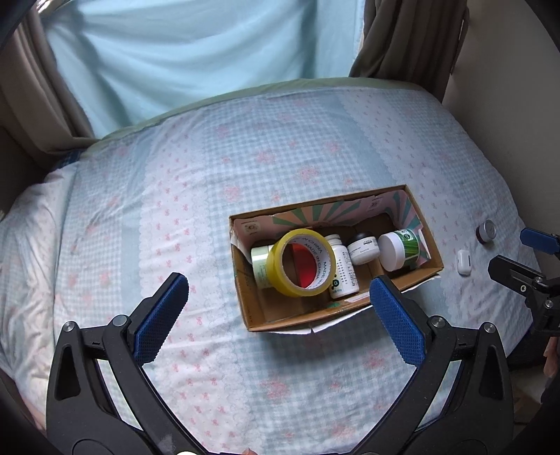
(1) Say which is nearer to the lens: the point at (168, 138) or the pale green jar at (260, 263). Reply in plain English.
Solution: The pale green jar at (260, 263), by the look of it.
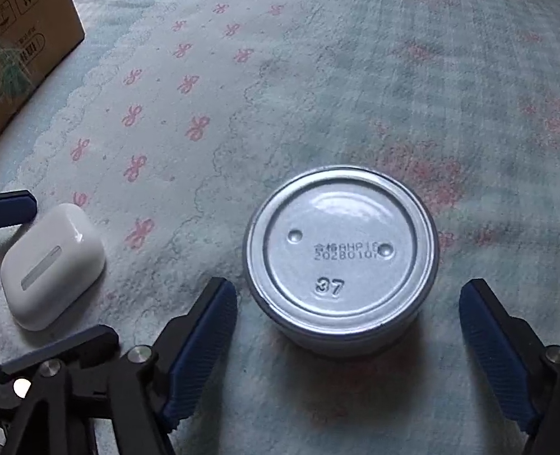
(2) Say which is nearer to the lens: the point at (142, 299) or the point at (482, 434). Tell me briefly.
Solution: The point at (482, 434), by the look of it.
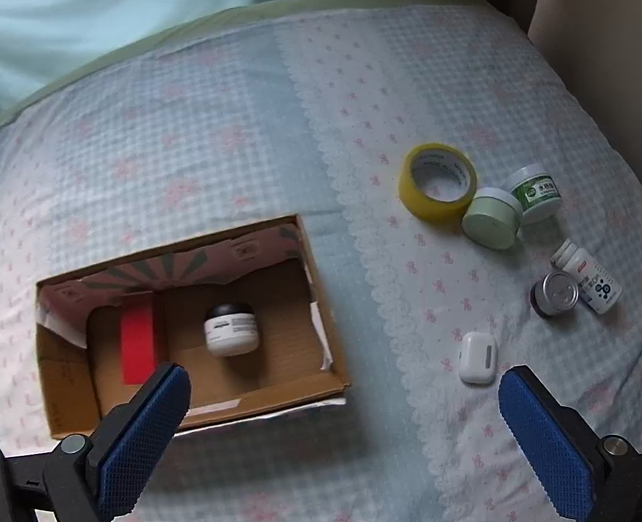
(3) Say which is nearer to the lens: the point at (289, 267) or the point at (382, 498). Tell me briefly.
Solution: The point at (382, 498), by the look of it.
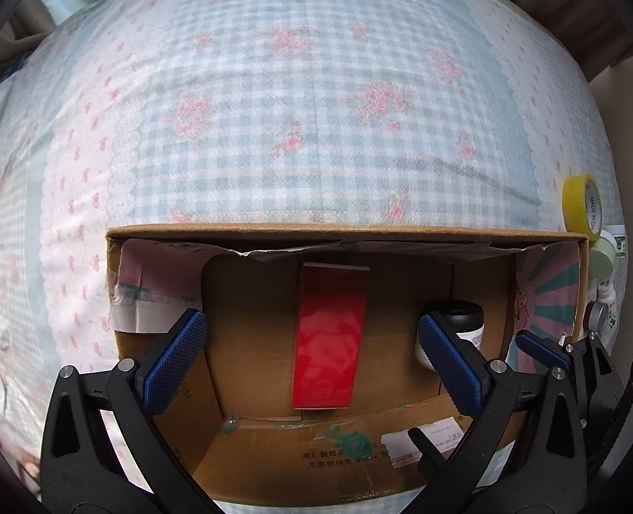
(4) Say which is nearer to the lens: the point at (243, 134) or the red carton at (330, 337). Tell me briefly.
Solution: The red carton at (330, 337), by the look of it.
